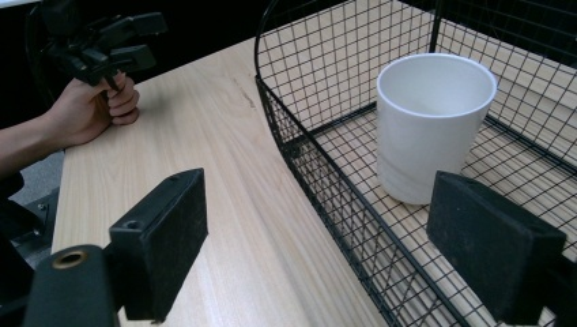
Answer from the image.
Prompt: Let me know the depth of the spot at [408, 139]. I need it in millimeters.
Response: It's about 195 millimeters away.

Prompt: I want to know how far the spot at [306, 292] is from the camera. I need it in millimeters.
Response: The camera is 230 millimeters from the spot at [306, 292].

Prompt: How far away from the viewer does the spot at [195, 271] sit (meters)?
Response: I'd say 0.258 meters.

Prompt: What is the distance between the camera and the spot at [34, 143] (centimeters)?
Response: That's 38.2 centimeters.

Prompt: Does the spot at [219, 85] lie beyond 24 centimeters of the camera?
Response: yes

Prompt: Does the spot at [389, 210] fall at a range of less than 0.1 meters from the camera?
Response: no

